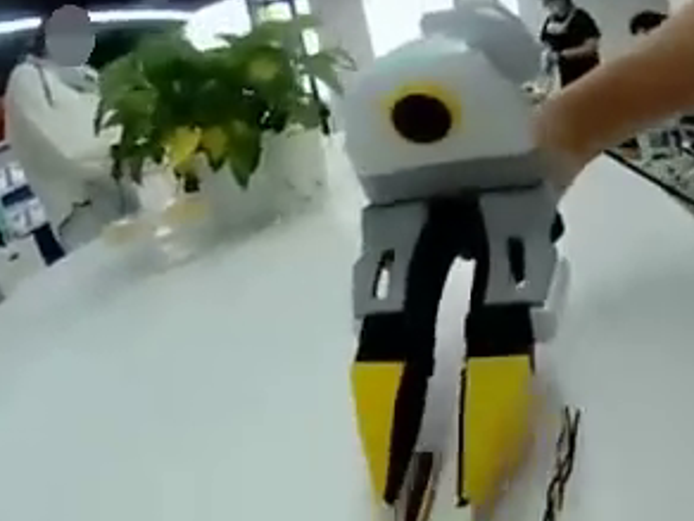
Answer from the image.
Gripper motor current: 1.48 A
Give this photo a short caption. Yellow-tipped gripper reaching toward thin objects
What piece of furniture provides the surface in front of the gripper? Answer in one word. Table
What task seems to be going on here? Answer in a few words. Picking up small, thin items
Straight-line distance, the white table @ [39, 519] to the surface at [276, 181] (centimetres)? about 54.4 cm
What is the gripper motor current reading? The gripper motor current is 1.48 A.
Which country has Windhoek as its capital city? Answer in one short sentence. Windhoek is the capital of Namibia.
